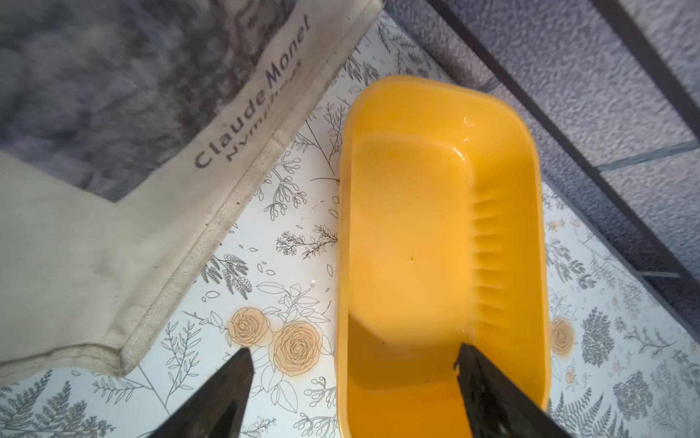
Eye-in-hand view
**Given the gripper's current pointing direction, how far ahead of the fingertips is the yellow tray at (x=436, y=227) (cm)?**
15.5 centimetres

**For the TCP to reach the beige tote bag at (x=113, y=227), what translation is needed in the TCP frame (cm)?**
Left 10.4 centimetres / up 3.6 centimetres / forward 3.1 centimetres

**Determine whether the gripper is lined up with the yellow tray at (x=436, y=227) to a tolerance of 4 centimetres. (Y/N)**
N

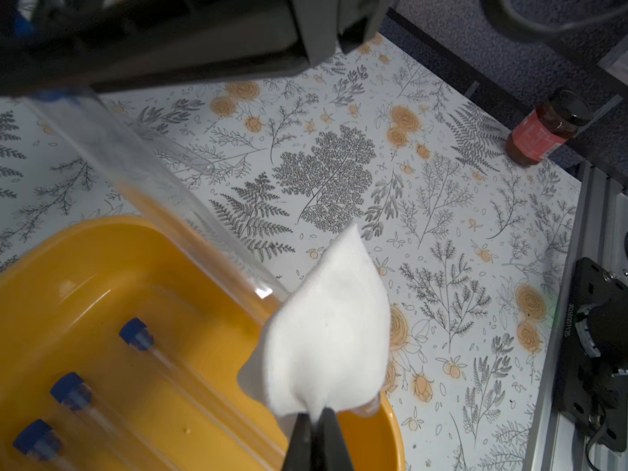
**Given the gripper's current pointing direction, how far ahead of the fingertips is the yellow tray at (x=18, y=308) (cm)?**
7.7 centimetres

